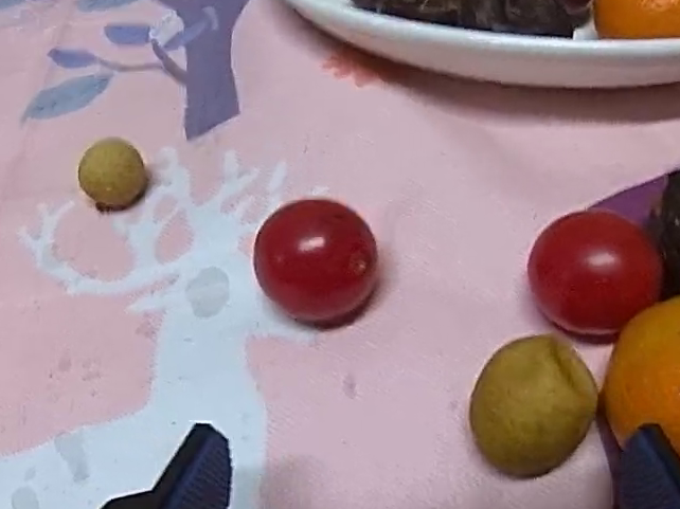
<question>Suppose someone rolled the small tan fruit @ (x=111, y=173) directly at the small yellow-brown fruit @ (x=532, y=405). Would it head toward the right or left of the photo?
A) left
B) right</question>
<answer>B</answer>
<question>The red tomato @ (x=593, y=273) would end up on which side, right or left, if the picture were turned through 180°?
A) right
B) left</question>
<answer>B</answer>
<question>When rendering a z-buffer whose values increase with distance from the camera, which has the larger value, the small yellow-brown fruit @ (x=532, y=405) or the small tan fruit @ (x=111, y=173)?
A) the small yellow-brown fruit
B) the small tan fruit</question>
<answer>B</answer>
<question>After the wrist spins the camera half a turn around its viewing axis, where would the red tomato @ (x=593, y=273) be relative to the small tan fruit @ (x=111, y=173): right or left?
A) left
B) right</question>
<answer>A</answer>
